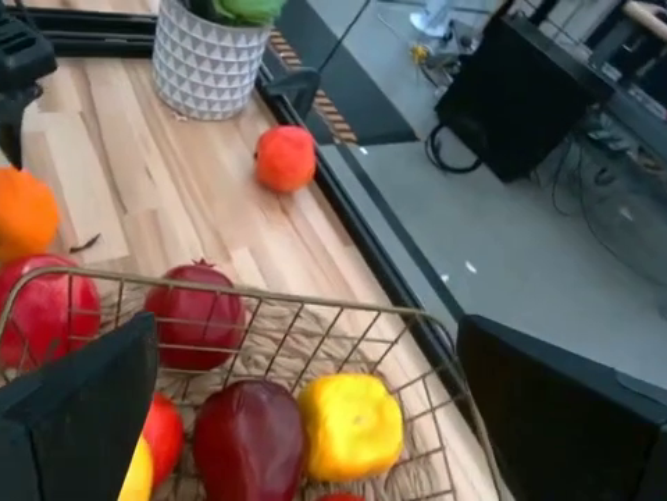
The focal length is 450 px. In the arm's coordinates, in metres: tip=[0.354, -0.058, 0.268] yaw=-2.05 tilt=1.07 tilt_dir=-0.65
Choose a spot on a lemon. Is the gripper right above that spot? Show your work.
Lemon: pixel (349, 426)
Going straight down, the gripper lands: below the image
Error right in the image ≈ 0.103 m
Error up in the image ≈ 0.049 m
Image right, in the arm's axes = (cos(yaw), sin(yaw)) = (cos(-2.05), sin(-2.05)) = (-0.461, -0.887)
Image up, in the arm's axes = (-sin(yaw), cos(yaw)) = (0.887, -0.461)
Move = error right · image right + error up · image up = 0.103 · (-0.461, -0.887) + 0.049 · (0.887, -0.461) = (-0.004, -0.114) m
Goal = tip + move = (0.354, -0.058) + (-0.004, -0.114) = (0.350, -0.172) m
Distance to move = √((-0.004)² + (-0.114)²) = 0.114 m
Lined up (within 0.02 m)? 0.114 ≥ 0.02, so no
